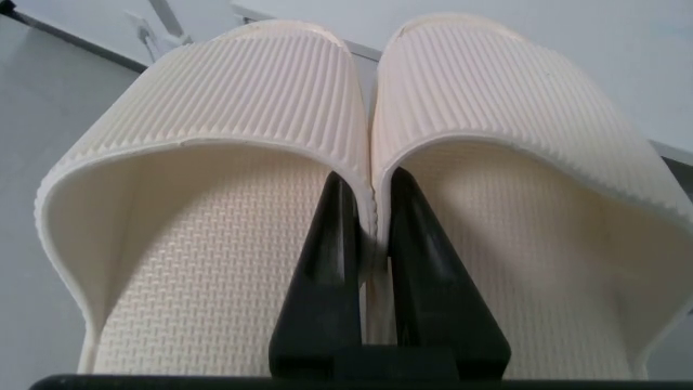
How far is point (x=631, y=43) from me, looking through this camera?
0.283 meters.
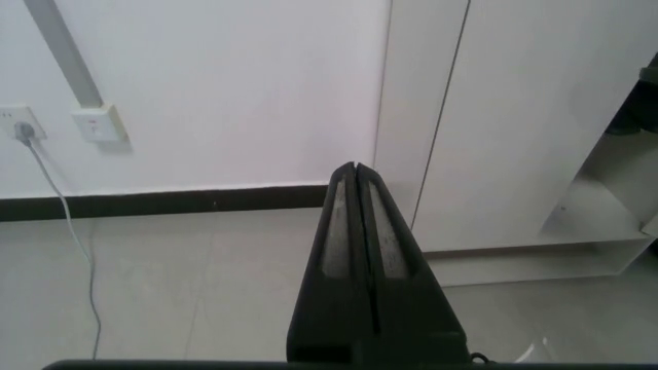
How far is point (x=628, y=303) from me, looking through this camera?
0.614 meters.
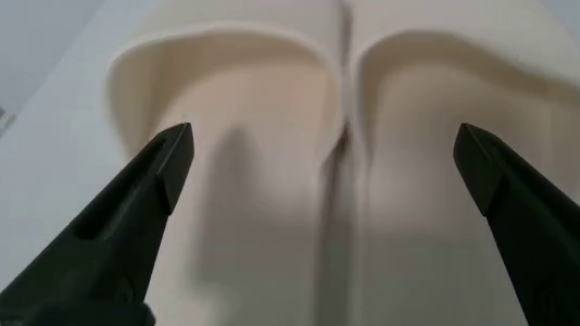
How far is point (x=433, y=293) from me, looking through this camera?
0.131 meters.
